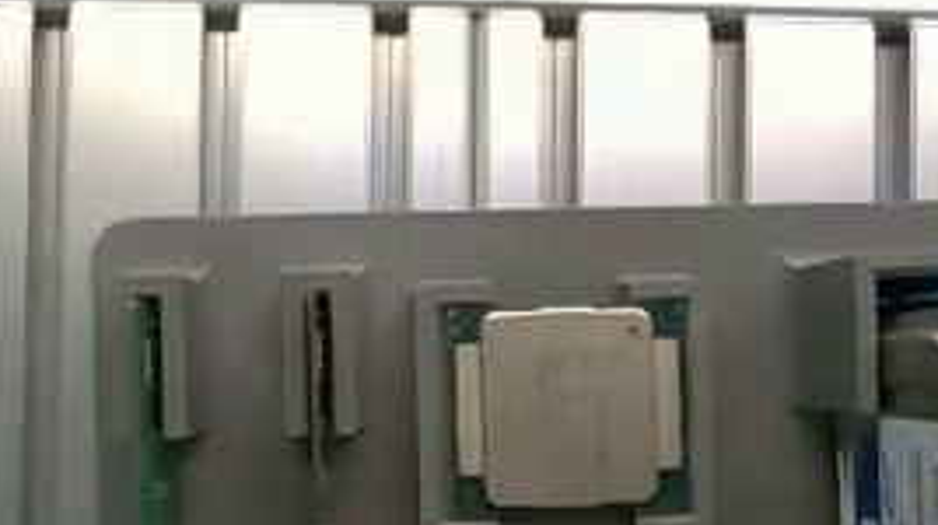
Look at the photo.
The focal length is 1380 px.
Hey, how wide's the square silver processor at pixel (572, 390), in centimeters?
3.8
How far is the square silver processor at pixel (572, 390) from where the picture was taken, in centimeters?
30.2
